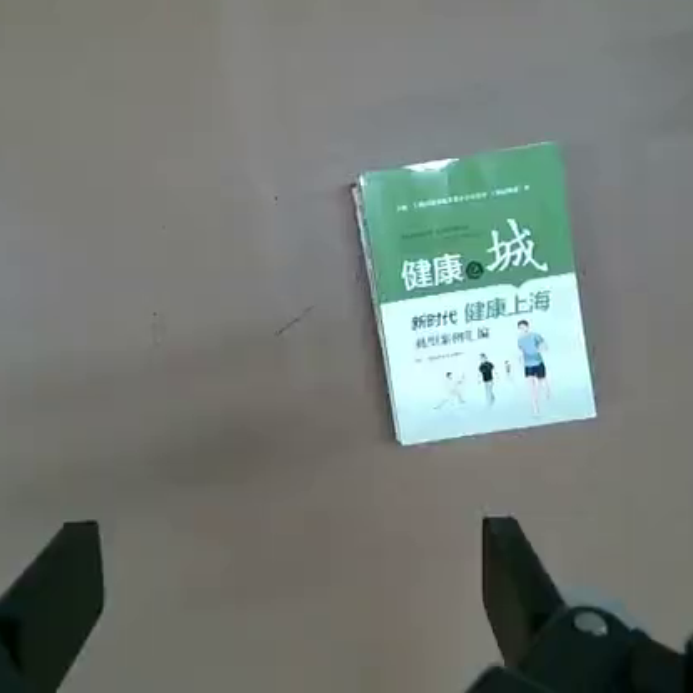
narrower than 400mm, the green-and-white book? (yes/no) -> Yes.
